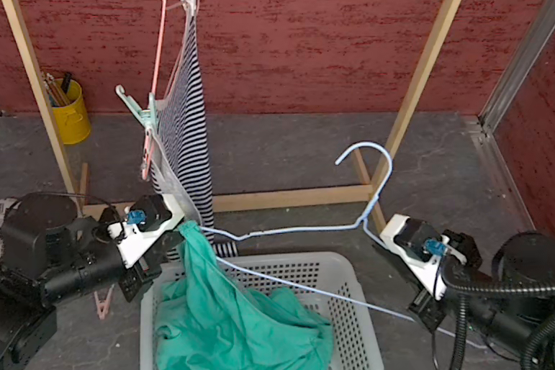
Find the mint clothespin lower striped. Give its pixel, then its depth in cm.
(148, 117), 60.7 cm
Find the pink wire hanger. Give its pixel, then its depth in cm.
(146, 157), 59.5 cm
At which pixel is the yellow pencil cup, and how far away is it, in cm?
(73, 127), 112.3 cm
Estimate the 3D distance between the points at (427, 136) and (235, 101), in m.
0.453
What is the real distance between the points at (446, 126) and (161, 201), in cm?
90.7
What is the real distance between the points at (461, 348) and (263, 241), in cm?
54.5
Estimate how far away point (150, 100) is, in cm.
58.7
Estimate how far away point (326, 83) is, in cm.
118.7
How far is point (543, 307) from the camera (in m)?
0.427
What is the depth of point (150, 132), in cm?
61.4
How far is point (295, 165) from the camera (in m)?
1.147
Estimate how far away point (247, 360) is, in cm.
81.4
